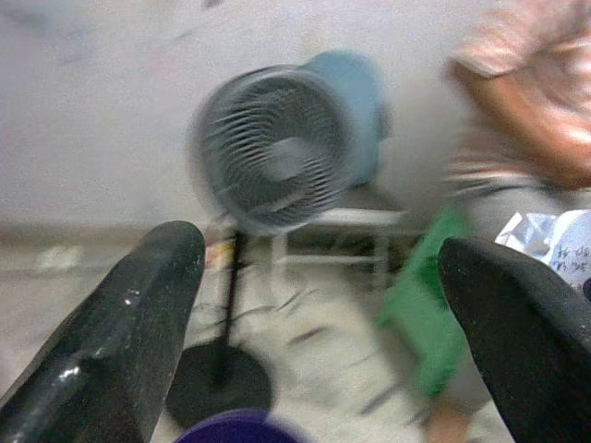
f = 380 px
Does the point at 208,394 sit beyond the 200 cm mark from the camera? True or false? false
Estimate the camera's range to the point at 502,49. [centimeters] That's 77.3 cm.
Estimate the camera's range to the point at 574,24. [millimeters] Roughly 766 mm from the viewpoint.
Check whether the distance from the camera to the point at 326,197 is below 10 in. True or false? false
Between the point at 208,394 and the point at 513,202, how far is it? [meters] Just about 0.840 m.
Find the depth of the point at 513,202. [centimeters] That's 83.8 cm.
